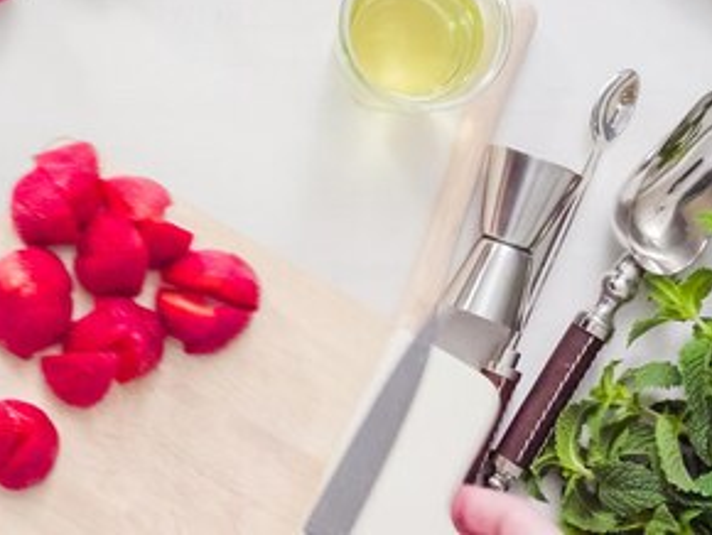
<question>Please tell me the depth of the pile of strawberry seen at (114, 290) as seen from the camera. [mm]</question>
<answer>967 millimeters</answer>
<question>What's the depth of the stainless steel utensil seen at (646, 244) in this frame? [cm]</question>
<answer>105.4 centimeters</answer>
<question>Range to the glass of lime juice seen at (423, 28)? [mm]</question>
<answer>1052 millimeters</answer>
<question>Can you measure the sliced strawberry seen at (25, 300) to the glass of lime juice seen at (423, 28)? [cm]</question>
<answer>23.0 centimeters</answer>
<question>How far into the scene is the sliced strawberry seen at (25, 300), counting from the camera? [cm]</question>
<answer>95.1 centimeters</answer>
